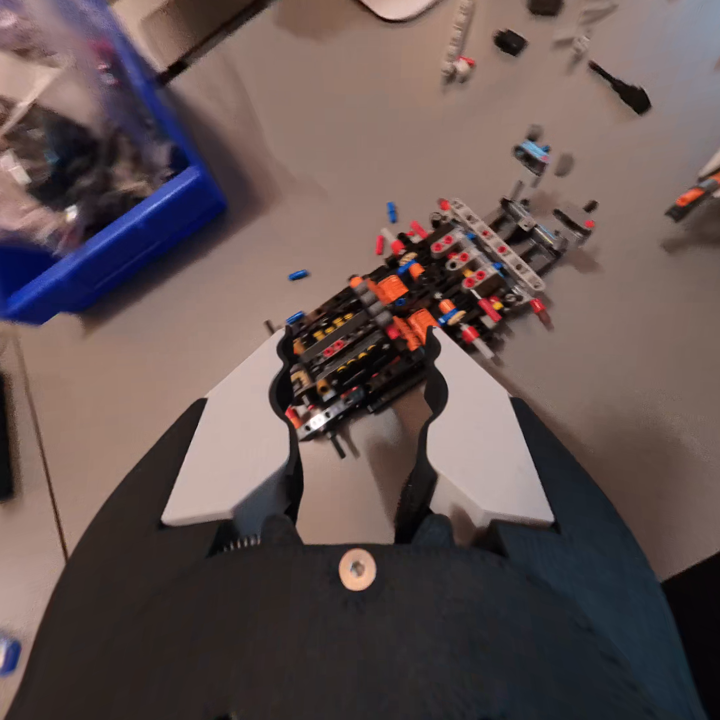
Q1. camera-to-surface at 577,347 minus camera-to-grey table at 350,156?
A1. Approx. -6.5 centimeters.

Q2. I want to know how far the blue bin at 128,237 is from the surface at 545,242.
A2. Approx. 30.6 centimeters.

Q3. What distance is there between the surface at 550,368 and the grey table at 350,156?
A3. Approx. 23.6 centimeters.

